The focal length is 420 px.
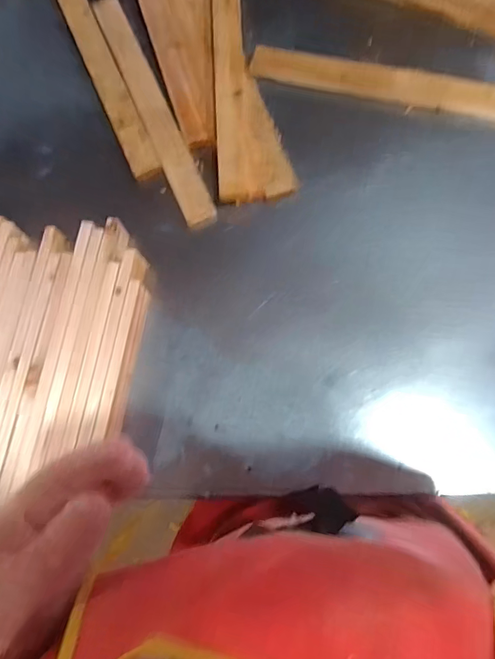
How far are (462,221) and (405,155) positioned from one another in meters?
0.155

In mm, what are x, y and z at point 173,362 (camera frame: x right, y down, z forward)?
(-108, 51, 632)

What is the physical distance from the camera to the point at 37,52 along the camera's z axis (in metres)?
0.832

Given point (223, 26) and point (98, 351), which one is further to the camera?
point (223, 26)

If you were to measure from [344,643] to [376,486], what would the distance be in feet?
1.377

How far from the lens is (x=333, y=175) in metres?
0.747

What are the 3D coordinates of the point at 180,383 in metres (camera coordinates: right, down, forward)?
(-0.098, 0.081, 0.623)

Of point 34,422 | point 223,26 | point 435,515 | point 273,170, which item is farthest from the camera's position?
point 223,26

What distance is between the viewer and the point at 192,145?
73.6 cm

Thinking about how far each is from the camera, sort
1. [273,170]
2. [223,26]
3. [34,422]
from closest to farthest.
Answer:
[34,422], [273,170], [223,26]

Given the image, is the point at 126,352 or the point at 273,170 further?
the point at 273,170

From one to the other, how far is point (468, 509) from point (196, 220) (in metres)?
1.166

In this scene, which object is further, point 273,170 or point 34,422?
point 273,170

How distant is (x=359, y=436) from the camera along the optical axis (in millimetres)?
580

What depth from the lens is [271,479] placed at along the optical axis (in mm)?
569

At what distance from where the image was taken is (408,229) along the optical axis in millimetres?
697

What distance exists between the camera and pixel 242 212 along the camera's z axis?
0.706 metres

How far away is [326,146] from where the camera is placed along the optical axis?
29.79 inches

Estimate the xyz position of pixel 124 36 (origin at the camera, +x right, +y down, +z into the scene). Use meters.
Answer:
(-0.221, -0.531, 0.820)

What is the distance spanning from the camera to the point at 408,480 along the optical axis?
54.4 cm

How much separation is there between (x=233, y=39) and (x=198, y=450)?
2.277ft

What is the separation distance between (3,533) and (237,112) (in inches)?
27.04

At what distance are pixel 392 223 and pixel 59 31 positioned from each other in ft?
2.337
